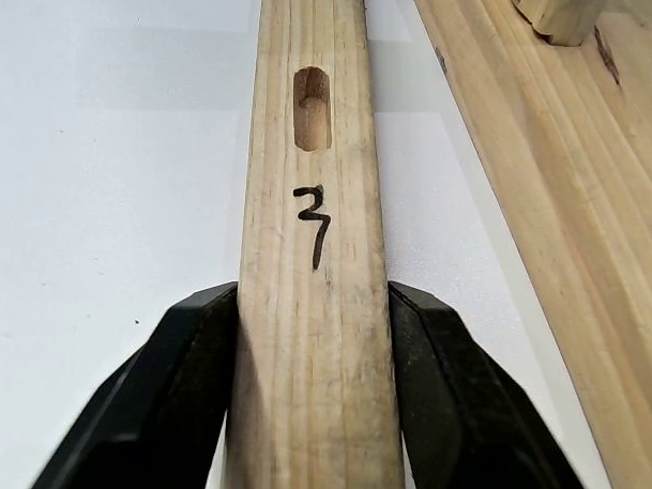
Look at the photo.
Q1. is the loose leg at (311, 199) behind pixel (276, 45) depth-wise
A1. no

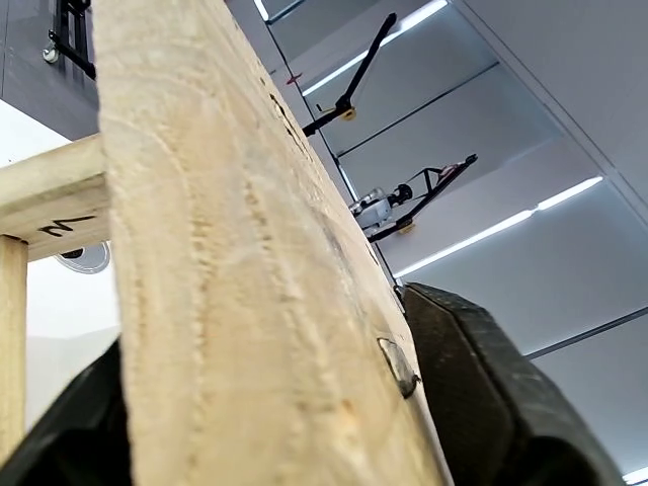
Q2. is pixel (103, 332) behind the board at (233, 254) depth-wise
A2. yes

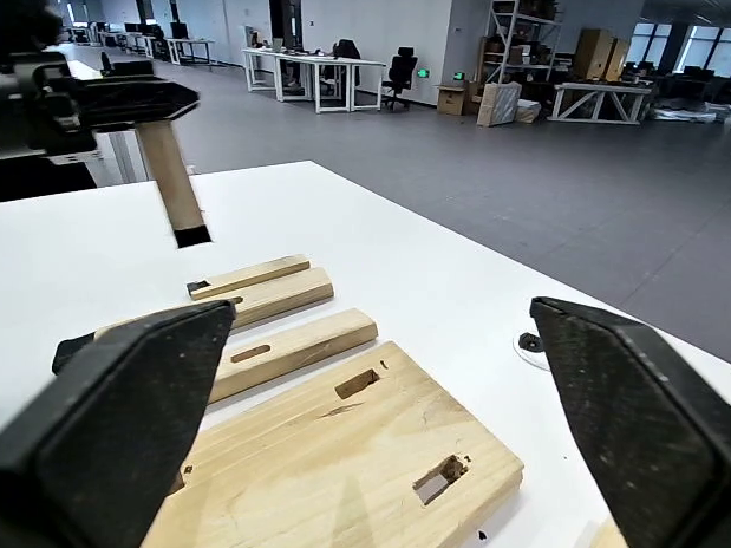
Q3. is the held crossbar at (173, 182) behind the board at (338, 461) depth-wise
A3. yes

